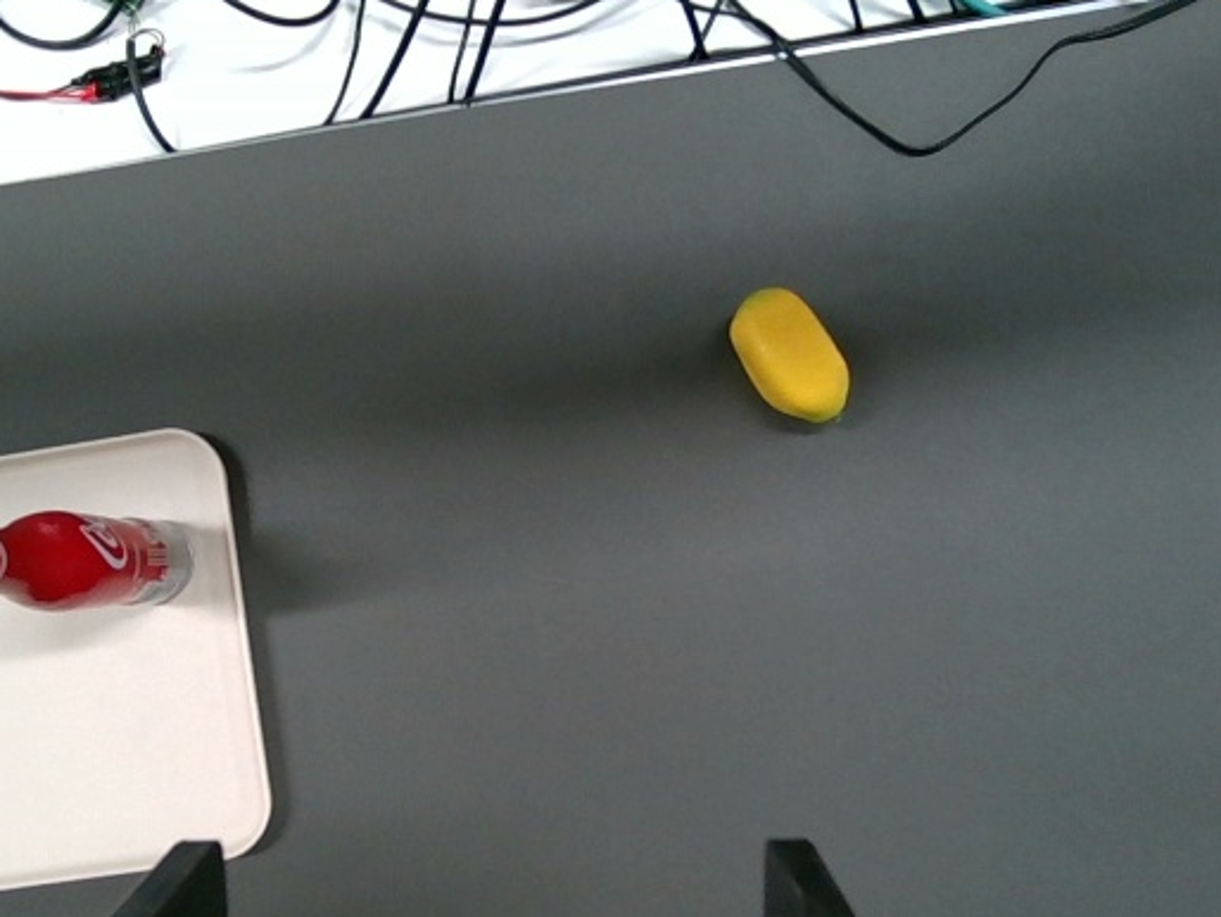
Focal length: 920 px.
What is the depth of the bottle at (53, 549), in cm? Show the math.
True span ≈ 4.8 cm
Edge pixels: (53, 511), (53, 609)
Span in pixels = 609 - 511 = 98 px
Depth = focal length × true span / span in pixels = 920 × 4.8 / 98 = 45.1 cm
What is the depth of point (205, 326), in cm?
57.5
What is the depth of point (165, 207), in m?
0.578
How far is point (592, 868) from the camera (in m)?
0.557
